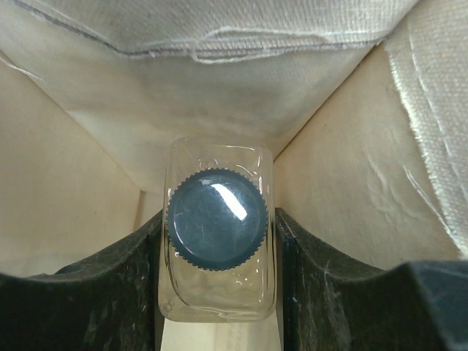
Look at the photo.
79 millimetres wide hole, the black cap at (216, 208) pass or not
1. Yes
2. No
1
